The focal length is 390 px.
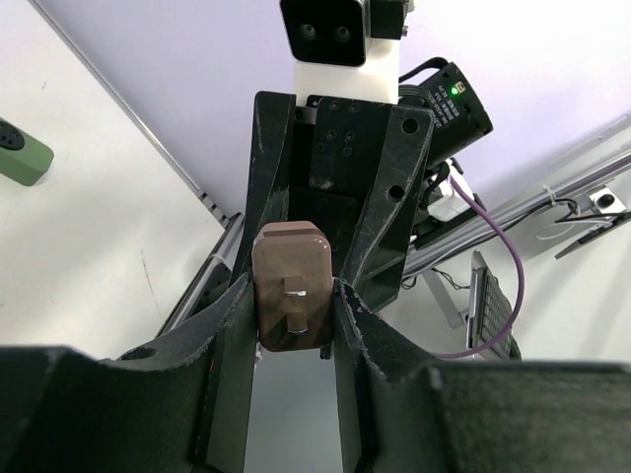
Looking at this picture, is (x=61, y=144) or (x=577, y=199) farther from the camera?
(x=577, y=199)

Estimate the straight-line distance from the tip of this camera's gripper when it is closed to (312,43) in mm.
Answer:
128

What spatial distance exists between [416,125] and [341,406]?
174 millimetres

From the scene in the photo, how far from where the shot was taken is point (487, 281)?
65.6 cm

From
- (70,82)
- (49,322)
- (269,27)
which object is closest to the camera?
(49,322)

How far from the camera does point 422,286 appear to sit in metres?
0.865

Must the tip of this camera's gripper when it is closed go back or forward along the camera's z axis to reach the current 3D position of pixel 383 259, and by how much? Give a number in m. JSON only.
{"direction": "forward", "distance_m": 0.054}

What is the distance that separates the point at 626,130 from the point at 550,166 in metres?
0.142

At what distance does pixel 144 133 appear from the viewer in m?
0.690

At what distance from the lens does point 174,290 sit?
0.545m

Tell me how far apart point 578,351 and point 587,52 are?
0.707m

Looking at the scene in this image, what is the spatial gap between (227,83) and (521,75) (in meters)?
0.530

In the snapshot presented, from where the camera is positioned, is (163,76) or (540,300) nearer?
(163,76)

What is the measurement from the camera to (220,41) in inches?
26.37

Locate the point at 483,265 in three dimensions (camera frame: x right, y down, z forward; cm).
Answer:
(29.2, 4.6, 66.2)

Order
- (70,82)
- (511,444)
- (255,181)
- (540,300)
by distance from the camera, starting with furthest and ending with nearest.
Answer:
(540,300) > (70,82) > (255,181) > (511,444)

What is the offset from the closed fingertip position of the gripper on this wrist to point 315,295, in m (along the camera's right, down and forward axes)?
(0.007, 0.002, -0.017)

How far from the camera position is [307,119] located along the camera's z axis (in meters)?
0.212

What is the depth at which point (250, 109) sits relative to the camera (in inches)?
28.40

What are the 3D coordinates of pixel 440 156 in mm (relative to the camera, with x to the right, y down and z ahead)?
(87, -57, 265)

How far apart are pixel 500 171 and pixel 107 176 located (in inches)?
27.80

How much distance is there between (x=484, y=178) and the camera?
780mm

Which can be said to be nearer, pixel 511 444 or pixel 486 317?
pixel 511 444

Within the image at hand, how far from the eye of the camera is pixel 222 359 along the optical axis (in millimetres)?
71

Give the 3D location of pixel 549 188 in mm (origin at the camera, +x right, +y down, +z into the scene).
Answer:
(451, -96, 732)

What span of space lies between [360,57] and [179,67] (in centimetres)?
60.3

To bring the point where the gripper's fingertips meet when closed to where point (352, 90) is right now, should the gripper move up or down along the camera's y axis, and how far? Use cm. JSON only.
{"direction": "up", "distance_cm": 9.9}
